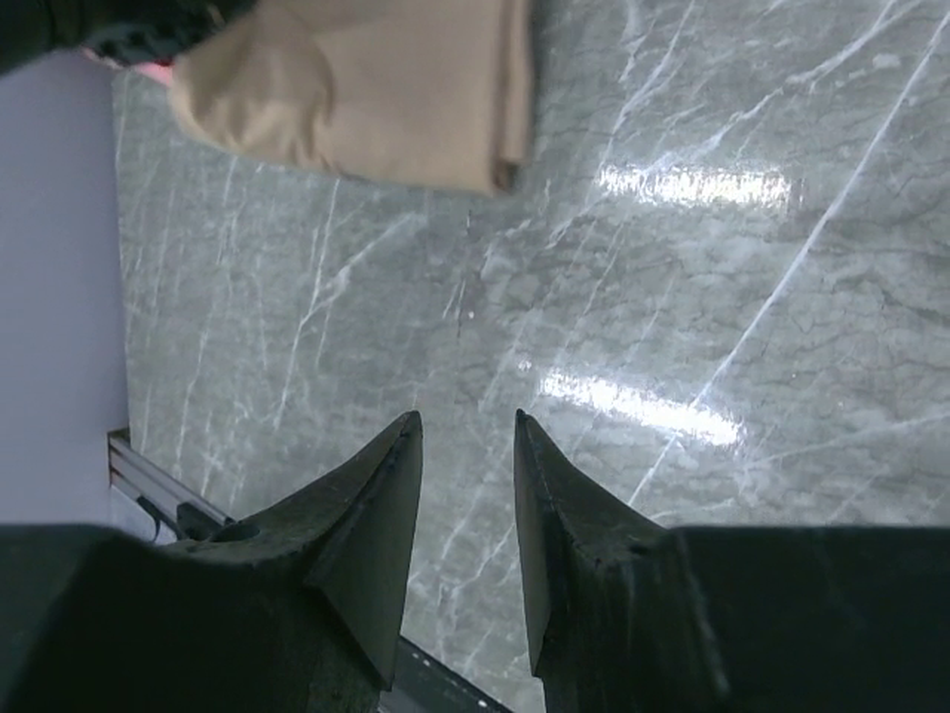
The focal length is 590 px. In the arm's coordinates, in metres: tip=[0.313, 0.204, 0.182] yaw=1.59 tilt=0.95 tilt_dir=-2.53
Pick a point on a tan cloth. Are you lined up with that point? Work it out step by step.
Tan cloth: pixel (377, 89)
Going straight down, the gripper lands at: (696, 355)
Error right in the image ≈ -0.186 m
Error up in the image ≈ 0.148 m
Image right, in the arm's axes = (cos(yaw), sin(yaw)) = (cos(1.59), sin(1.59)) = (-0.019, 1.000)
Image up, in the arm's axes = (-sin(yaw), cos(yaw)) = (-1.000, -0.019)
Move = error right × image right + error up × image up = -0.186 × (-0.019, 1.000) + 0.148 × (-1.000, -0.019) = (-0.144, -0.189) m
Goal = tip + move = (0.313, 0.204) + (-0.144, -0.189) = (0.169, 0.015) m
Length of the move = √((-0.144)² + (-0.189)²) = 0.238 m
Lined up (within 0.02 m)? 0.238 ≥ 0.02, so no
